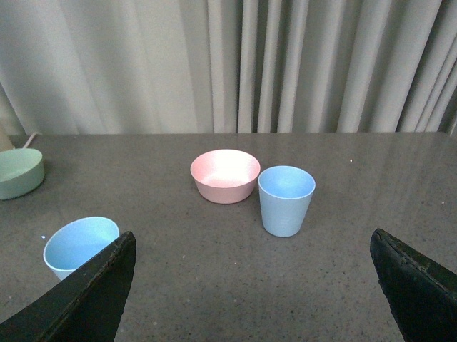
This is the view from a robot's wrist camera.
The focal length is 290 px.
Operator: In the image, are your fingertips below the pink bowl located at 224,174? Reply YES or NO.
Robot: YES.
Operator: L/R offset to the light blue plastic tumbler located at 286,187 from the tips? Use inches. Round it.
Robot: Maybe 3 inches right.
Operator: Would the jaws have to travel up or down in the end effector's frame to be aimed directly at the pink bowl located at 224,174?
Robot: Go down.
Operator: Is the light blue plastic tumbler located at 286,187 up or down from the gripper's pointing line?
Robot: It's down in the gripper's frame.
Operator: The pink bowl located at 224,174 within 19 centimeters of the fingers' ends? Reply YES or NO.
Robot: NO
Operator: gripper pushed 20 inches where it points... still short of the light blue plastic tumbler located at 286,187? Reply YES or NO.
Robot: NO
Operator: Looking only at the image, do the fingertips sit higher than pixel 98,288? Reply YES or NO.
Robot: YES.
